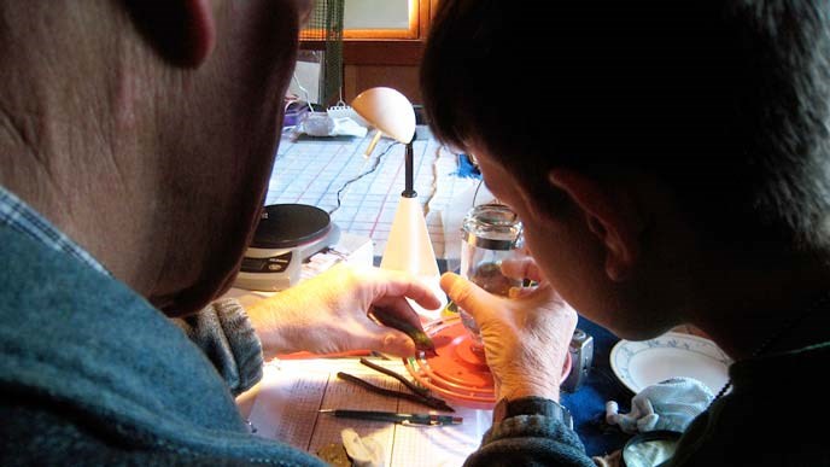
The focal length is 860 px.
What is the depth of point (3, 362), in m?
0.510
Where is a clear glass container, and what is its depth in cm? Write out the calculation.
Pixel: (487, 254)
Endpoints: (474, 349), (496, 204)
Size in pixels = sqrt((496 - 474)^2 + (349 - 204)^2) = 147 px
True size: about 18.8 cm
Depth = focal length * true size / size in pixels = 860 * 18.8 / 147 = 110.0 cm
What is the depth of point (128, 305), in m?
0.560
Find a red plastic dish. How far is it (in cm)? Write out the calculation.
Pixel: (456, 367)
Endpoints: (424, 330), (566, 374)
Size in pixels = sqrt((566 - 424)^2 + (374 - 330)^2) = 149 px
True size: about 17.4 cm
Depth = focal length * true size / size in pixels = 860 * 17.4 / 149 = 100.4 cm
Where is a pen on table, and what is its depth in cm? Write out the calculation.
Pixel: (396, 416)
Endpoints: (320, 410), (461, 421)
Size in pixels = sqrt((461 - 320)^2 + (421 - 410)^2) = 141 px
True size: about 15.3 cm
Depth = focal length * true size / size in pixels = 860 * 15.3 / 141 = 93.3 cm
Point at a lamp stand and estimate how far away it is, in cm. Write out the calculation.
Pixel: (413, 241)
Endpoints: (407, 144), (430, 320)
Size in pixels = sqrt((430 - 407)^2 + (320 - 144)^2) = 177 px
True size: about 24.6 cm
Depth = focal length * true size / size in pixels = 860 * 24.6 / 177 = 119.5 cm
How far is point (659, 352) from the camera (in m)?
1.058
